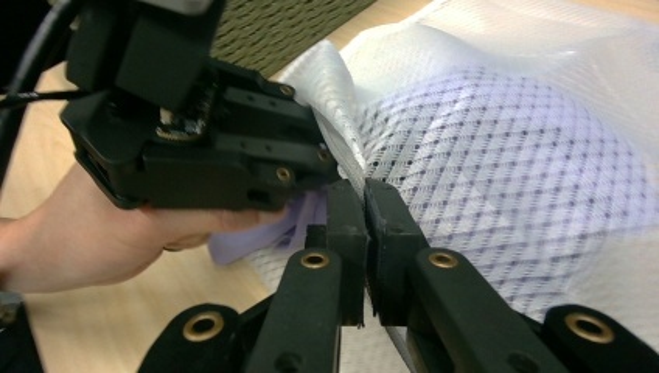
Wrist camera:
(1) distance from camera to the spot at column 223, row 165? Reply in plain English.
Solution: Measured from the camera, the spot at column 223, row 165 is 0.118 m away.
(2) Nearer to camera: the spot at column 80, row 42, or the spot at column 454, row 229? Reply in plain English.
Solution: Of the spot at column 454, row 229 and the spot at column 80, row 42, the one nearer the lens is the spot at column 80, row 42.
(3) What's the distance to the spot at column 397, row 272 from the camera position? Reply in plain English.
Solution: The camera sees the spot at column 397, row 272 at a depth of 0.077 m.
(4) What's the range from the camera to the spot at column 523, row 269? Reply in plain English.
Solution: The spot at column 523, row 269 lies at roughly 0.165 m from the camera.
